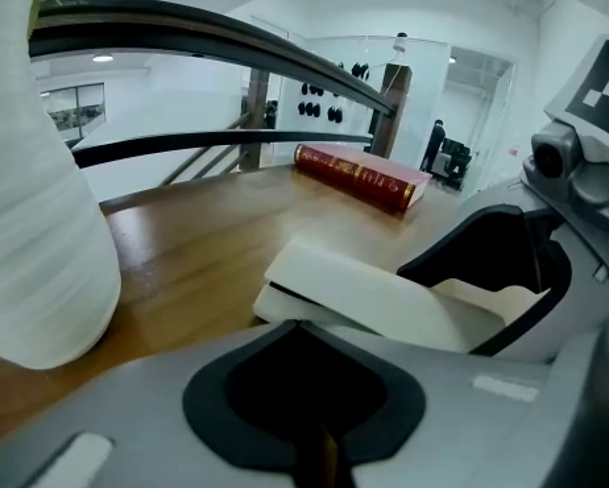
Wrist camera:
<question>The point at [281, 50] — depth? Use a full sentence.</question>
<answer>Looking through the camera, the point at [281, 50] is about 315 millimetres away.</answer>
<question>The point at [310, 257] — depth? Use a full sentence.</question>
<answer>Looking through the camera, the point at [310, 257] is about 127 millimetres away.</answer>
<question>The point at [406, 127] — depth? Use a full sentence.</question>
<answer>Looking through the camera, the point at [406, 127] is about 2489 millimetres away.</answer>
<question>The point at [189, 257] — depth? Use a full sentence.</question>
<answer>Looking through the camera, the point at [189, 257] is about 152 millimetres away.</answer>
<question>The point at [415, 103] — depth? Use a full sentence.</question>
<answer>Looking through the camera, the point at [415, 103] is about 2256 millimetres away.</answer>
